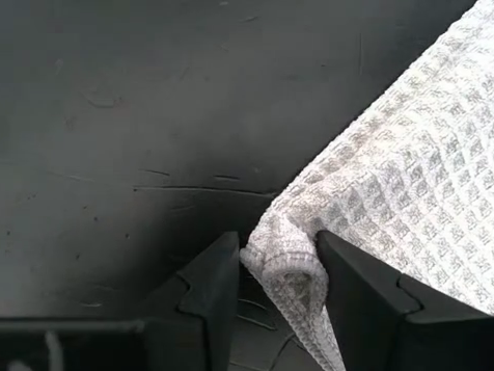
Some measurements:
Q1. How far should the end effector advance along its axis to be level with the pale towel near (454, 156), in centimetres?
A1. 1.0

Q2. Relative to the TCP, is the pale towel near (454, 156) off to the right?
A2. yes

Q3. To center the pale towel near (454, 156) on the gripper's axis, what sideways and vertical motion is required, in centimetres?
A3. 5.7 to the right, then 2.8 up

